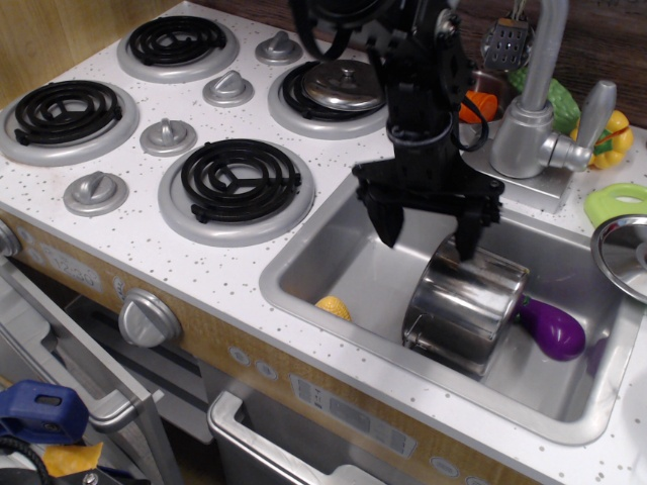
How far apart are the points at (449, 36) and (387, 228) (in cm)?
15.7
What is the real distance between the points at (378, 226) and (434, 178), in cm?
7.1
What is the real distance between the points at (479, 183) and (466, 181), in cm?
0.9
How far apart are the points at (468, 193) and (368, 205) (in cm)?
7.3
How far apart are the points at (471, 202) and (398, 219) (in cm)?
7.5
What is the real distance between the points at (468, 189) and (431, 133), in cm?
5.3
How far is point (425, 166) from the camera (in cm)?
38.5
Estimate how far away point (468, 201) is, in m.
0.402
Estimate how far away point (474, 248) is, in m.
0.424
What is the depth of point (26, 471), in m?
0.266
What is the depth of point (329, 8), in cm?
25.9
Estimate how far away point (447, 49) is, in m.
0.319
